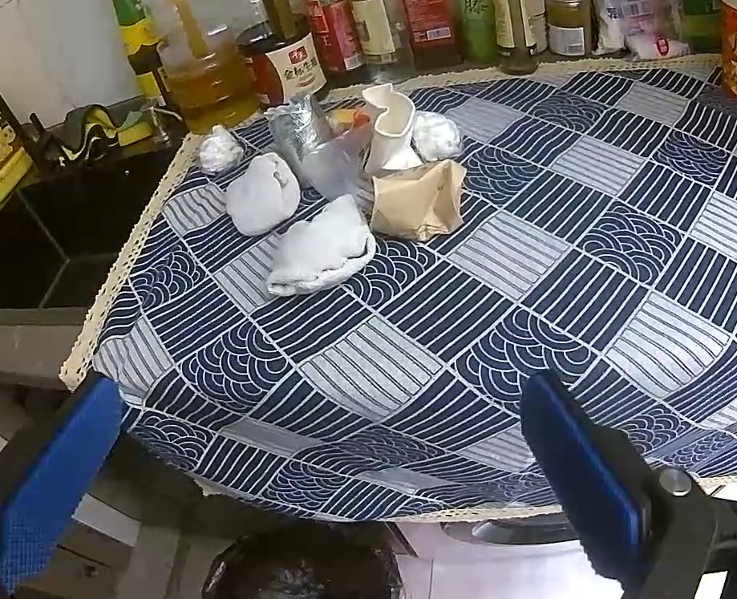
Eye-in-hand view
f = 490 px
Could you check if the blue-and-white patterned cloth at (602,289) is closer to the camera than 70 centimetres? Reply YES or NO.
YES
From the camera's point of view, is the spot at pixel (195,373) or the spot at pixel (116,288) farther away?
the spot at pixel (116,288)
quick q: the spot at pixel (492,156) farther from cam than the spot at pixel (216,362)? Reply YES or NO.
YES
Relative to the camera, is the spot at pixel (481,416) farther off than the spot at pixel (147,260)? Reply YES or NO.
NO
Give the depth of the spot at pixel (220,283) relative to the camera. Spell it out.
forty-four centimetres
